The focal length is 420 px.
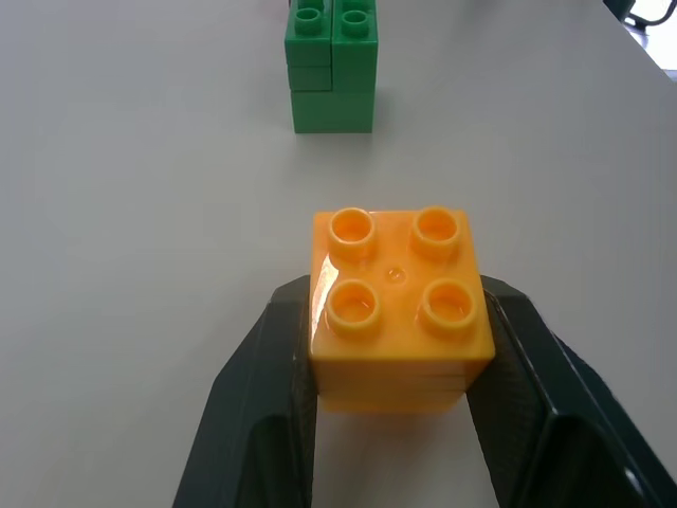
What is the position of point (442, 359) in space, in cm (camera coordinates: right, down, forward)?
(1.7, 1.7, 6.9)

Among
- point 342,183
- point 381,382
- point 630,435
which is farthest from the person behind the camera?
point 342,183

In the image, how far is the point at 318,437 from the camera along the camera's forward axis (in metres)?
0.09

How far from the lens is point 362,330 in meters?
0.07

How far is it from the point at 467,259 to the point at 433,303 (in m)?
0.01

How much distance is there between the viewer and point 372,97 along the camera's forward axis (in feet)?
0.49

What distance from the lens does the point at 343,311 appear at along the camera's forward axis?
0.07m

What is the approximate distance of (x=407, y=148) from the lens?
0.508 feet

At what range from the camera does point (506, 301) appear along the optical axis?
0.253ft

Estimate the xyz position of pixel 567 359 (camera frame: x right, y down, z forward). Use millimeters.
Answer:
(36, 16, 64)

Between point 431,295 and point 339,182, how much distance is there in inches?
3.27

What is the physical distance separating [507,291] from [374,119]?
0.11 meters

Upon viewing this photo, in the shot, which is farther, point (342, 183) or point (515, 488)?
point (342, 183)

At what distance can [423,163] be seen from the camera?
150 mm

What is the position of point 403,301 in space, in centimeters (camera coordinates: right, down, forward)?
(1.2, 0.8, 7.5)

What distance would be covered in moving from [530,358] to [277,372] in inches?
1.53

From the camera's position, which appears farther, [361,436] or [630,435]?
[361,436]

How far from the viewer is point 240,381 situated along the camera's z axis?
63mm

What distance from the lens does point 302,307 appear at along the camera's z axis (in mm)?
77

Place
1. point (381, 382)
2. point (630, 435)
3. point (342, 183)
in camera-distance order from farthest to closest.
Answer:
point (342, 183) > point (381, 382) > point (630, 435)

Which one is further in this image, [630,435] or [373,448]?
[373,448]

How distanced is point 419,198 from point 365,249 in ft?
0.23

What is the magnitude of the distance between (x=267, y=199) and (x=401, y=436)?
8.8 cm
